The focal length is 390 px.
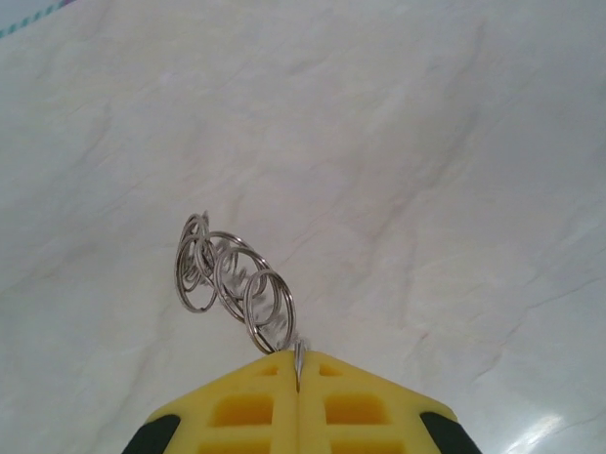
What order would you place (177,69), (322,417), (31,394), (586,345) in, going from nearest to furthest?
(322,417) → (31,394) → (586,345) → (177,69)

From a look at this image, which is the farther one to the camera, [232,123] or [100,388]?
[232,123]

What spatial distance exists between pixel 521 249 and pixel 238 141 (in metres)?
0.244

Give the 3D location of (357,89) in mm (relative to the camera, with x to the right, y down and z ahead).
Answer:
(48, -122, 341)

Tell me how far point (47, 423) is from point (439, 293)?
0.290 m

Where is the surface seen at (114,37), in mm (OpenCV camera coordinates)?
(-173, -174, 346)

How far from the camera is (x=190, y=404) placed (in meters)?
0.067

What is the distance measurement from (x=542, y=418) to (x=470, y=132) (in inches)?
8.92

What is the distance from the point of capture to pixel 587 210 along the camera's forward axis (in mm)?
317

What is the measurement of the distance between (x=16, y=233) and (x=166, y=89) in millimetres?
168

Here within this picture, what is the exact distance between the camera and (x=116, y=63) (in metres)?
0.338

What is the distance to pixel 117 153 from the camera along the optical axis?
0.312 m

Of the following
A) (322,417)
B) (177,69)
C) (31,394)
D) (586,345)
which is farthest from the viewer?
(177,69)

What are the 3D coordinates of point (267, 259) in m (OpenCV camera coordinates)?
(-0.027, 0.025, 0.292)

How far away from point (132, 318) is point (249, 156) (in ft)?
0.505

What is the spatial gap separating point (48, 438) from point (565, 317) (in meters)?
0.377

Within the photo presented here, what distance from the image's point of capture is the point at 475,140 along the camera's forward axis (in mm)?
331

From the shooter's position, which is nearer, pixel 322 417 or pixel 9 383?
pixel 322 417

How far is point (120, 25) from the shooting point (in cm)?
35.0

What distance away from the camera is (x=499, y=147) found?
1.083 ft

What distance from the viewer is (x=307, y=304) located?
0.284 m

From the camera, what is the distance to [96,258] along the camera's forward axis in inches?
11.28

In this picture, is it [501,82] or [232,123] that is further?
[501,82]
